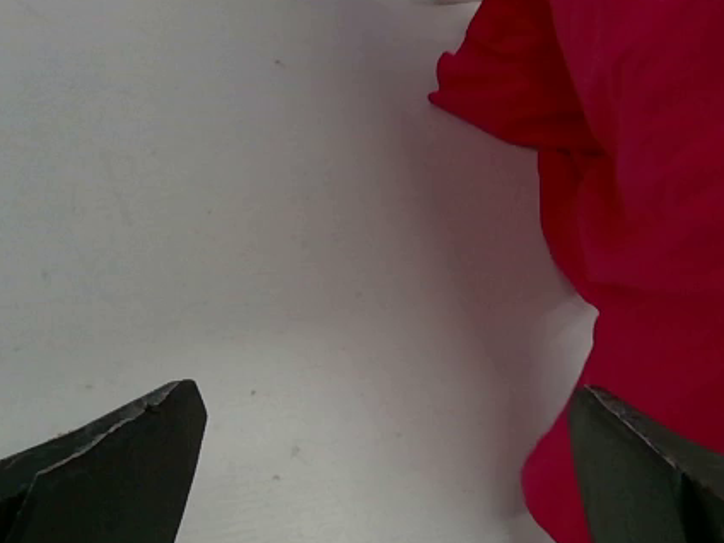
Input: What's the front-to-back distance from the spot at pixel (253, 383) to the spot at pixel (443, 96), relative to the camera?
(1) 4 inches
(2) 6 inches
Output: (2) 6 inches
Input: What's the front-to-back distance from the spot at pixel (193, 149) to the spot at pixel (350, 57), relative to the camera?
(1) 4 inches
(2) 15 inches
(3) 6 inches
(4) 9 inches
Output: (1) 4 inches
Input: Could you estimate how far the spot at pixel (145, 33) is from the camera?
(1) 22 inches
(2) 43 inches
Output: (1) 22 inches
